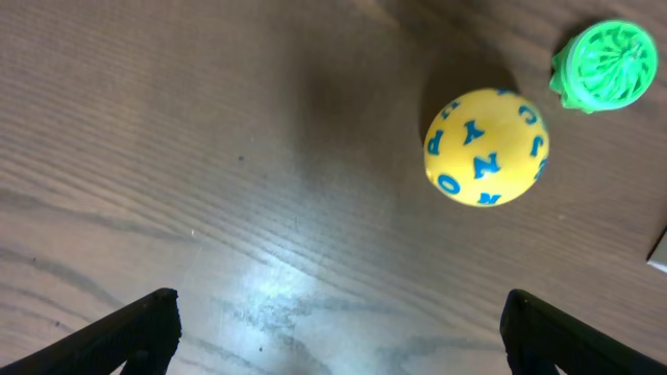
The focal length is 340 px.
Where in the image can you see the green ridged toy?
(604, 65)
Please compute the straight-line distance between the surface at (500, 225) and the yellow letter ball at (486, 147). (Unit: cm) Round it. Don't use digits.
Nine centimetres.
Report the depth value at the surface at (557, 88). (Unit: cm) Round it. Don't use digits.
Twenty-two centimetres.
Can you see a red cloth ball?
No.
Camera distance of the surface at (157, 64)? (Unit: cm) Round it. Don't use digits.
Twenty-three centimetres.
